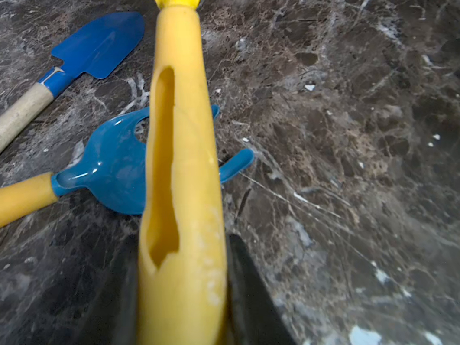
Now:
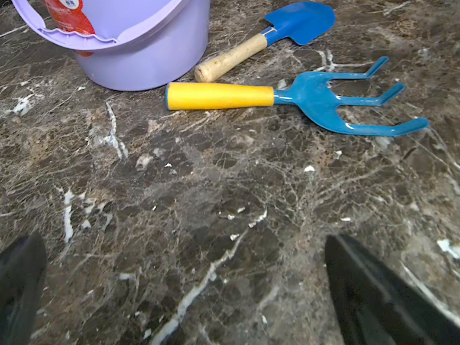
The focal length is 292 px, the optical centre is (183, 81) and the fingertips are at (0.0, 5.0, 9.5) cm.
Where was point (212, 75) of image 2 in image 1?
out of view
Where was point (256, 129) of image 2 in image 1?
[36, 254]
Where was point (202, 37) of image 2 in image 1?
out of view
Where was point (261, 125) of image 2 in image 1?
[45, 242]
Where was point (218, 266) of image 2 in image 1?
out of view
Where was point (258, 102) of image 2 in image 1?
[32, 207]
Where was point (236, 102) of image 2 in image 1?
out of view
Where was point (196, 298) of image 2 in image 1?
out of view
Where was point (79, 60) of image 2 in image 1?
out of view
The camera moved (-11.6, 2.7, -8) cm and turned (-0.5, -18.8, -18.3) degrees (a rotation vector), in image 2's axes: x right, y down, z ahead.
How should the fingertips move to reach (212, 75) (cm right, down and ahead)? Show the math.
Match in image 1: out of view, so can't triangulate
Depth ≈ 29.6 cm
Right of the camera = (x - centre x) × depth / focal length = (212 - 183) × 29.6 / 292 = 2.9 cm
Down from the camera = (y - centre y) × depth / focal length = (75 - 81) × 29.6 / 292 = -0.6 cm
From the fingertips = (right, down, depth) - fingertips = (2.9, -0.6, 29.6) - (0.0, 5.0, 9.5) = (2.9, -5.6, 20.1) cm
Between the fingers? no
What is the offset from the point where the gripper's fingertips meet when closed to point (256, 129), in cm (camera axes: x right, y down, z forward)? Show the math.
Match in image 1: (36, 254)
Lens distortion: small
Corrected for the turn = (36, 254) rotated by (0.5, 18.8, 18.3) degrees = (102, 196)
Parallax in x = 102 - 256 = -154 px
Pixels from centre = 102 - 183 = -81 px
Depth = (focal length × move right - pixels from centre × move ahead) / parallax = (292 × (-11.6) - (-81) × (-8)) / (-154) = (-3387.2 - 648) / (-154) = -4035.2 / (-154) = 26.2 cm
Right of the camera ≈ 6.6 cm
Down from the camera ≈ 4.0 cm
From the fingertips = (right, down, depth) - fingertips = (6.6, 4.0, 26.2) - (0.0, 5.0, 9.5) = (6.6, -1.0, 16.7) cm
Between the fingers? no
